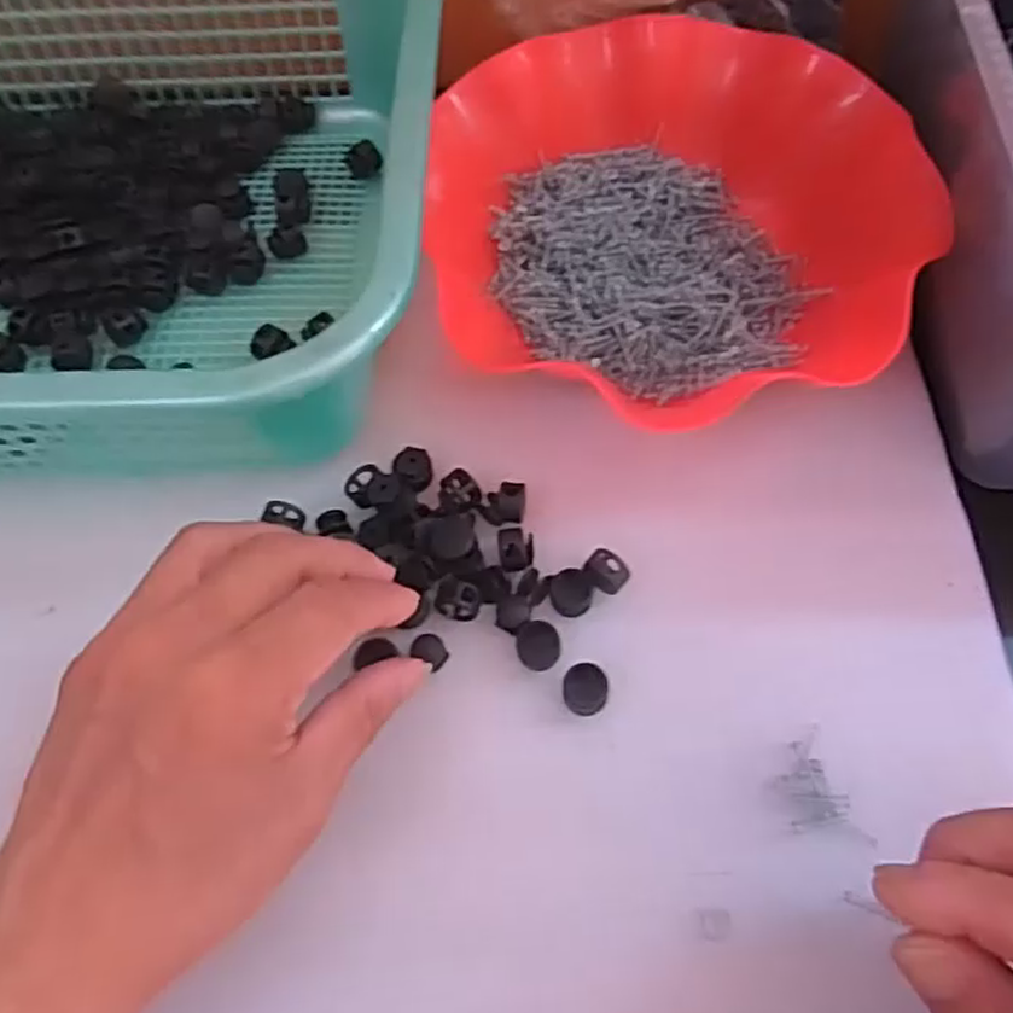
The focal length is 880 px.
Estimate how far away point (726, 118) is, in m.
0.374
